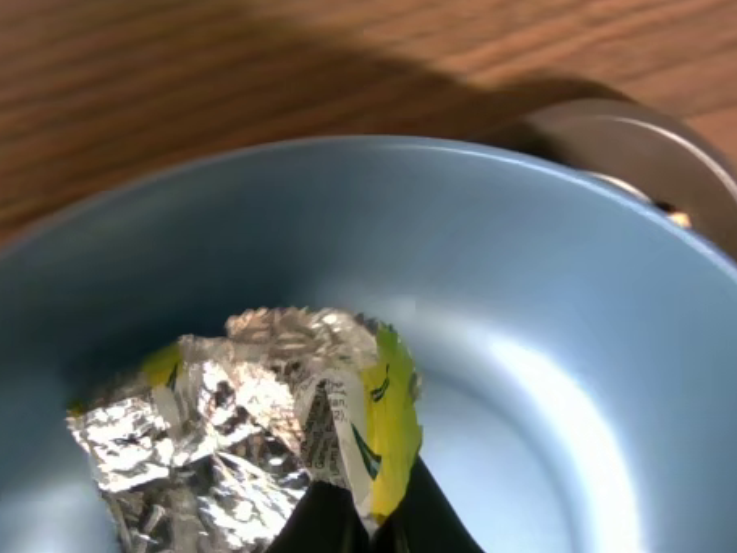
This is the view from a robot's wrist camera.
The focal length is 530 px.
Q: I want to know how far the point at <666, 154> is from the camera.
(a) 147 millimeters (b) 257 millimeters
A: a
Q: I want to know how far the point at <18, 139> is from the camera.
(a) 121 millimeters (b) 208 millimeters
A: a
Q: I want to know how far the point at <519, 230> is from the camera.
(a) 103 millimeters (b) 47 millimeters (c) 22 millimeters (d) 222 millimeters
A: a
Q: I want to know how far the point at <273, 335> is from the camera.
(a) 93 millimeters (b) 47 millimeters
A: a
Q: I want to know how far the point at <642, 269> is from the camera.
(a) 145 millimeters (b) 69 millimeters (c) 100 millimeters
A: c
